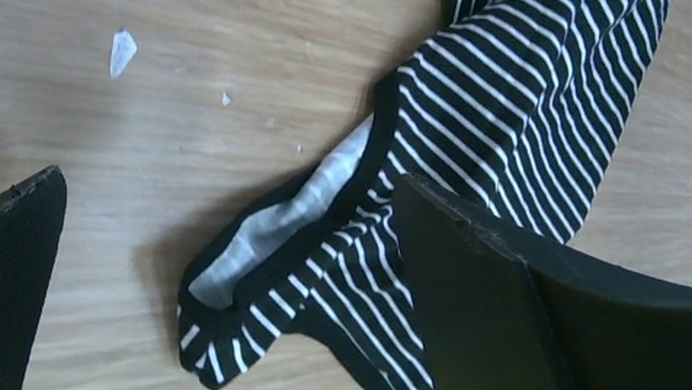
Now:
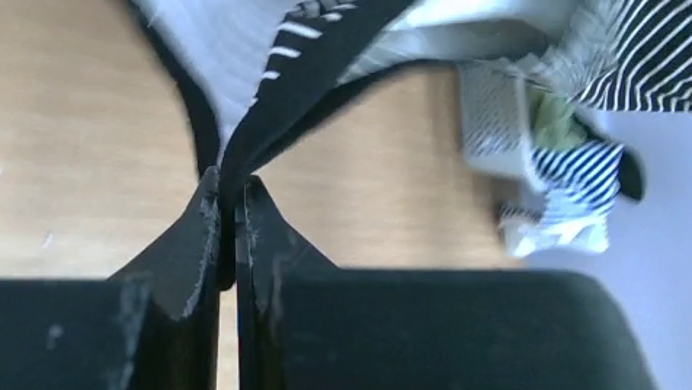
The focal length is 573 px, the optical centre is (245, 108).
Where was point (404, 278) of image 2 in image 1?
on the gripper
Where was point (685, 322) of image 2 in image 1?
out of view
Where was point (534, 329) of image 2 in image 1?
on the gripper
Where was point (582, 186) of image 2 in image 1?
out of view
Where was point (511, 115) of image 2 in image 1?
out of view
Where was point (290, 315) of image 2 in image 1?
on the gripper
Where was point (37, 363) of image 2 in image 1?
on the gripper
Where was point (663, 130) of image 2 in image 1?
out of view
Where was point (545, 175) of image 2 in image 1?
out of view
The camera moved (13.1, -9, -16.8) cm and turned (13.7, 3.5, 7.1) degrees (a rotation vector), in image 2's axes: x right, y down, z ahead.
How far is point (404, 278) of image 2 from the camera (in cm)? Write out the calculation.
Match in image 1: it moves with the camera, so can't triangulate
Estimated depth ≈ 3.4 cm
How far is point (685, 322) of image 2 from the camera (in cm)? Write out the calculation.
Match in image 1: out of view, so can't triangulate
Estimated depth ≈ 71.4 cm
